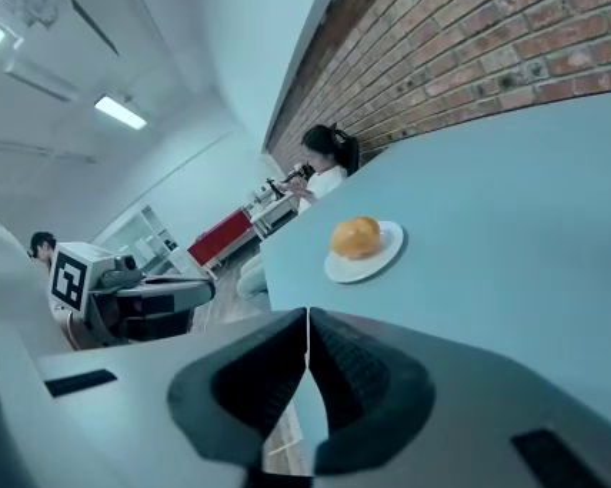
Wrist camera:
1. If you stretched a string from pixel 236,130 straight to the bun near 357,236, how long would it be in feet? Roughly is fine. Spell it out.
fourteen feet
2. Tell me if the bun near 357,236 is nearer to the camera than 2 feet. Write 1 for yes and 0 for no.
1
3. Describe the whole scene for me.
A dark two-fingered gripper is in front of a pale table that holds a white plate with a round, orange-yellow item on it. Behind the table there is a brick wall and a person with dark hair in a white top. On the left, another person is near a piece of equipment with a black and white square marker, in a bright room with ceiling lights.
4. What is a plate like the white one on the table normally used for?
Holding or serving food
5. I want the depth gap: how far behind pixel 210,16 is pixel 153,170 in feet? Roughly is fine. Spell it out.
eight feet
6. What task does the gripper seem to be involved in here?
It seems to be reaching toward or moving away from a tabletop, perhaps to handle the food-like item or its plate.
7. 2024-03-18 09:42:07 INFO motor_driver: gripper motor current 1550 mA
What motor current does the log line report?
The log line reports a gripper motor current of 1550 mA.
8. Give the 3D distance separating pixel 144,241 and pixel 379,221. Measure in feet. Roughly is fine. Spell it out.
twenty feet
